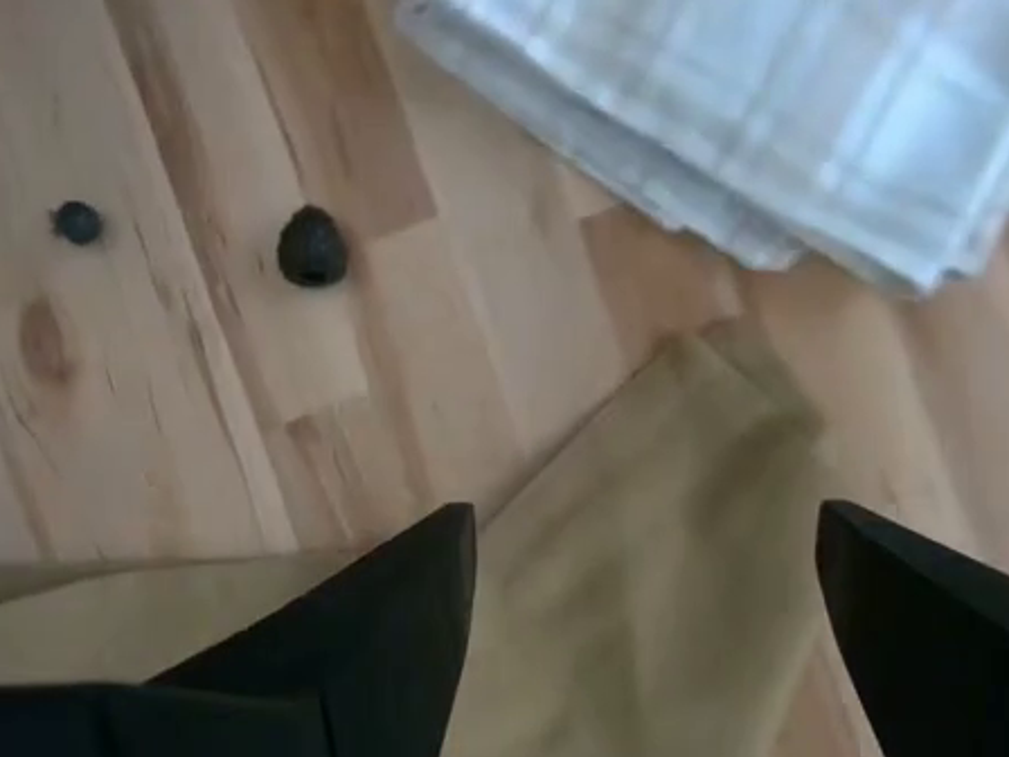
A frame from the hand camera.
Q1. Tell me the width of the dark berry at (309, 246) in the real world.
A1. 2.2 cm

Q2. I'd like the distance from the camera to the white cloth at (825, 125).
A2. 22.7 cm

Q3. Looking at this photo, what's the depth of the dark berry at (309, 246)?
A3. 24.2 cm

